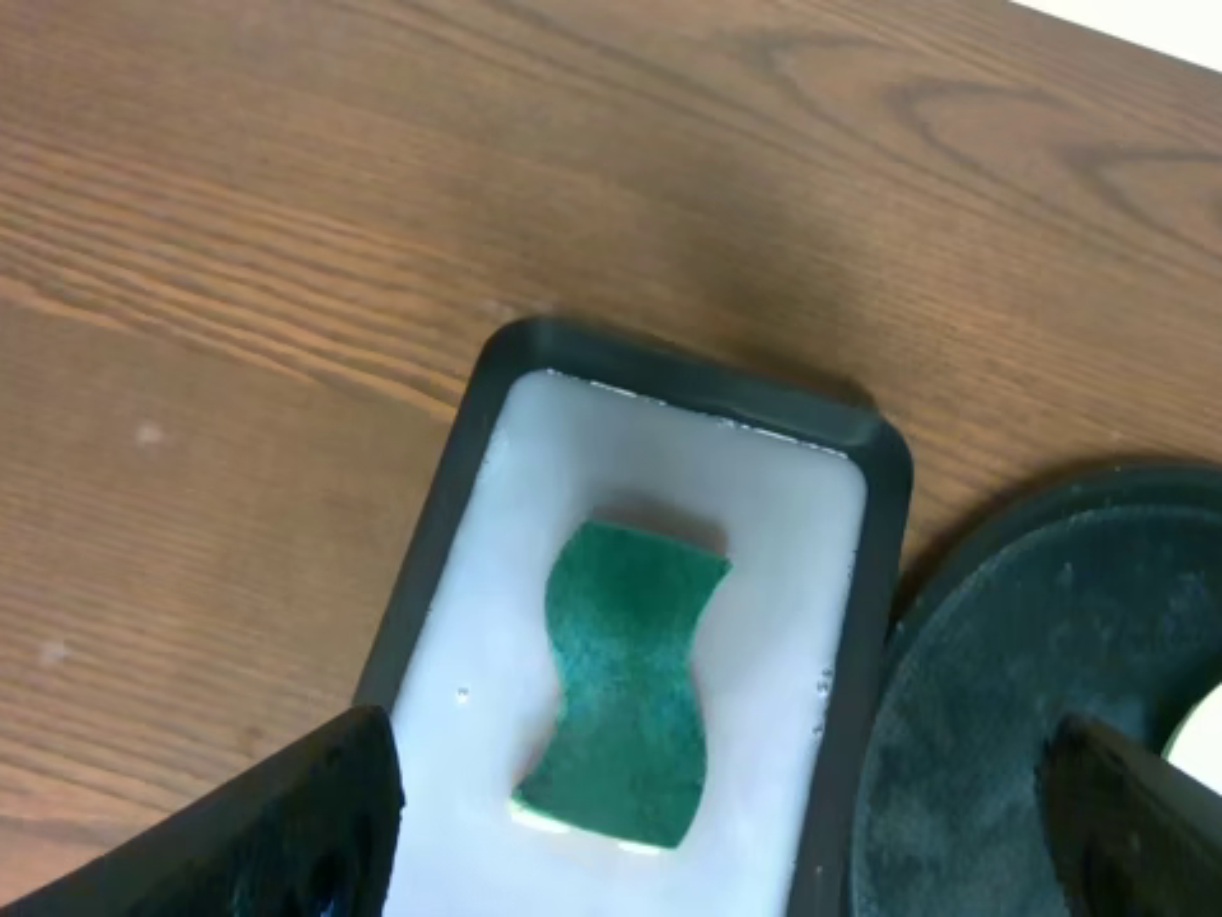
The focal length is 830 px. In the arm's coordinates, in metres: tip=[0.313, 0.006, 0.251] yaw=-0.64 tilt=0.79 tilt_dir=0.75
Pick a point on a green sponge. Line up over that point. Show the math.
Green sponge: pixel (617, 780)
Going straight down, the gripper lands at: (608, 739)
Error right in the image: about 0.004 m
Error up in the image: about -0.014 m
Image right, in the arm's axes = (cos(yaw), sin(yaw)) = (cos(-0.64), sin(-0.64)) = (0.802, -0.597)
Image up, in the arm's axes = (-sin(yaw), cos(yaw)) = (0.597, 0.802)
Move = error right * image right + error up * image up = 0.004 * (0.802, -0.597) + (-0.014) * (0.597, 0.802) = (-0.005, -0.014) m
New position = tip + move = (0.313, 0.006) + (-0.005, -0.014) = (0.308, -0.008) m
Distance to move = sqrt((-0.005)^2 + (-0.014)^2) = 0.015 m
Lined up before moving (within 0.02 m)? 0.015 < 0.02, so yes
